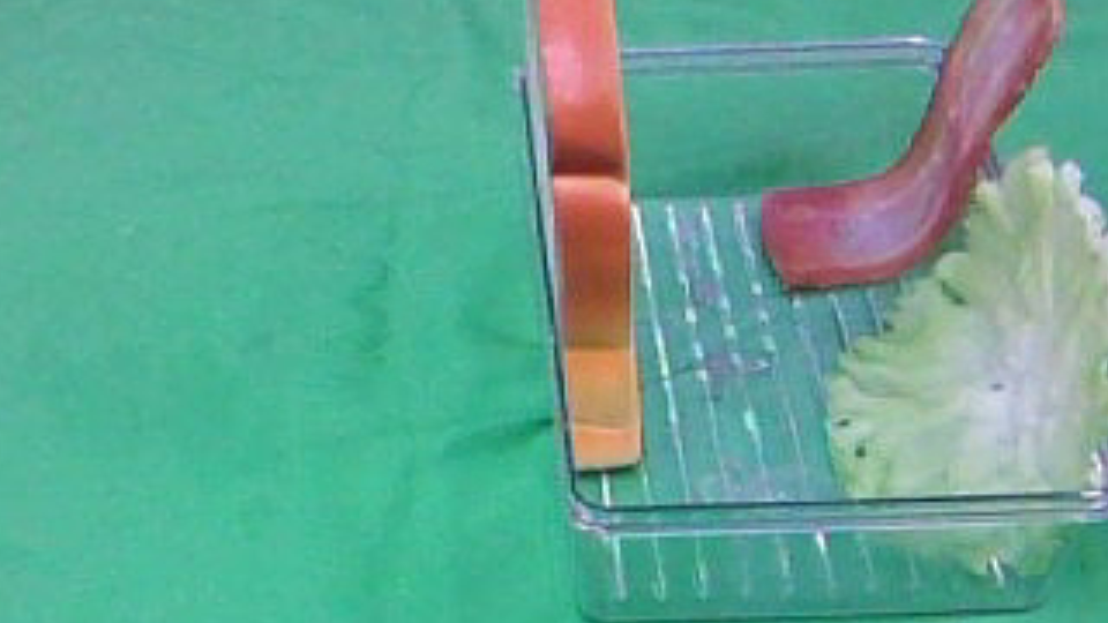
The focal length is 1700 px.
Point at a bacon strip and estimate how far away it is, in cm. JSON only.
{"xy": [867, 230], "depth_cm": 53.5}
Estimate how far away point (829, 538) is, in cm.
42.1
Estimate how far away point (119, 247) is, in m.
0.542
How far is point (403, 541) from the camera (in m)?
0.462
